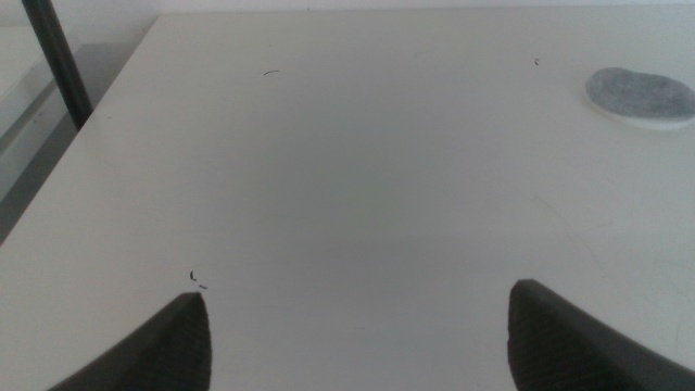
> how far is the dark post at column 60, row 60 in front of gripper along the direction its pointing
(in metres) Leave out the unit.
0.296
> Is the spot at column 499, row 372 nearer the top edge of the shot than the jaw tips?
no
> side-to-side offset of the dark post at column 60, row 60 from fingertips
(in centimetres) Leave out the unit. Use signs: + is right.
-22.4
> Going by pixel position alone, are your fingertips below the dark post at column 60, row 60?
yes
